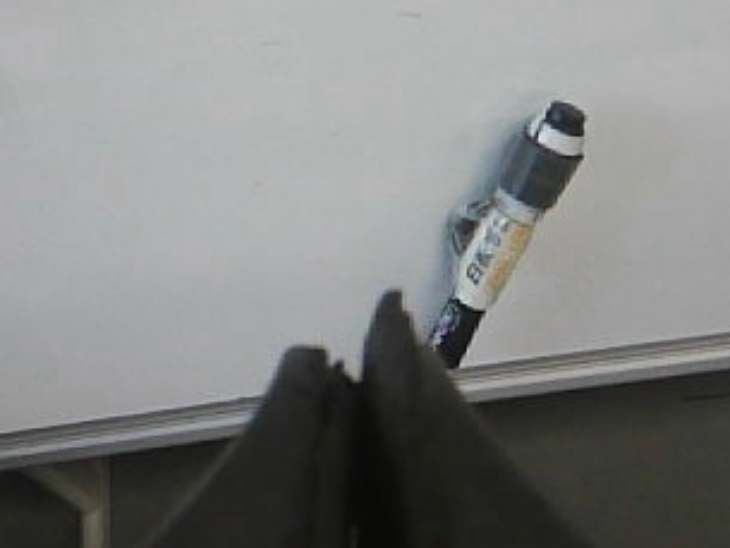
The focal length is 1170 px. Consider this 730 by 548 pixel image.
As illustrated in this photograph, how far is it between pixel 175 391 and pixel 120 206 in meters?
0.09

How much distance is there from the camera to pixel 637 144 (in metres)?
0.41

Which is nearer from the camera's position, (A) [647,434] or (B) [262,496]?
(B) [262,496]

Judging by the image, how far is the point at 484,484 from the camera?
0.09 metres

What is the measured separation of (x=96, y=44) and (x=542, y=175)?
154mm

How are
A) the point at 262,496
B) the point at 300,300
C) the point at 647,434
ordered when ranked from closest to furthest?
the point at 262,496 < the point at 300,300 < the point at 647,434

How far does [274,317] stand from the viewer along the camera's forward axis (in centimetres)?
45.4

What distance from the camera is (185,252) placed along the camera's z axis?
433 millimetres

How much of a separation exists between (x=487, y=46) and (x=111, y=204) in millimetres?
144

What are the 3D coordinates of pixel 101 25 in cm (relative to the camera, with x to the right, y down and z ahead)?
(-8.6, -8.1, 37.7)

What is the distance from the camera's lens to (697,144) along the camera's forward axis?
0.42m

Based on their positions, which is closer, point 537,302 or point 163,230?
point 163,230

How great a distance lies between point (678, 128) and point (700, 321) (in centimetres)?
9.1

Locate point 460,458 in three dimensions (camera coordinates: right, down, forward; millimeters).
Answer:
(8, 15, 95)

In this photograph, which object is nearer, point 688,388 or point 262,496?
point 262,496

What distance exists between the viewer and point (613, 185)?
42.5 cm

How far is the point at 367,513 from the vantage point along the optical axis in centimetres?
11.0

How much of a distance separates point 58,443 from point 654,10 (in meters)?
0.29

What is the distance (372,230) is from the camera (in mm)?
432

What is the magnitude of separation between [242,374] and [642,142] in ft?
0.59

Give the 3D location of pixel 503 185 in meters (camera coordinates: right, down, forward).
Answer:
(0.048, -0.030, 0.400)

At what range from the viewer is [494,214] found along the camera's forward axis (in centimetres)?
40.7

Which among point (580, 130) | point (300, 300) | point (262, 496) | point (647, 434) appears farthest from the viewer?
point (647, 434)
